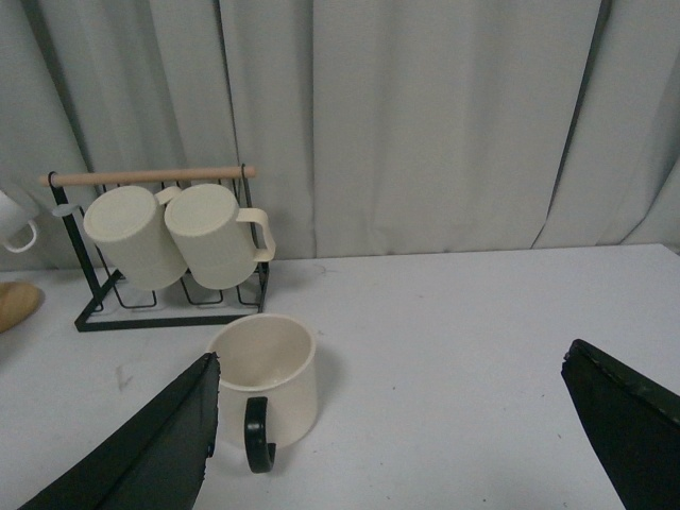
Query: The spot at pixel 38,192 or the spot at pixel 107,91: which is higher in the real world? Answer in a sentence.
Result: It's the spot at pixel 107,91.
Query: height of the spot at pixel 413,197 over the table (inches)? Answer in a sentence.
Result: It's 4.1 inches up.
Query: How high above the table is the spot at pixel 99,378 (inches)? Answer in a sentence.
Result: It's 0.0 inches up.
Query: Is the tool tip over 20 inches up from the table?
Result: No
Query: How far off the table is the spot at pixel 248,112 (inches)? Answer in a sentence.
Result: Its height is 9.0 inches.
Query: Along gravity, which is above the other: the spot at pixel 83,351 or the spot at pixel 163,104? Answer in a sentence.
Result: It's the spot at pixel 163,104.
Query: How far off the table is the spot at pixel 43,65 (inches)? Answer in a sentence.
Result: It's 11.4 inches up.
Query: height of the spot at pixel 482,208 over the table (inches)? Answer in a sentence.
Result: Its height is 3.3 inches.
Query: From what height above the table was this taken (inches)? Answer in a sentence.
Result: It's 13.1 inches up.
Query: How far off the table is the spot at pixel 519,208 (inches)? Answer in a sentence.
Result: It's 3.2 inches up.
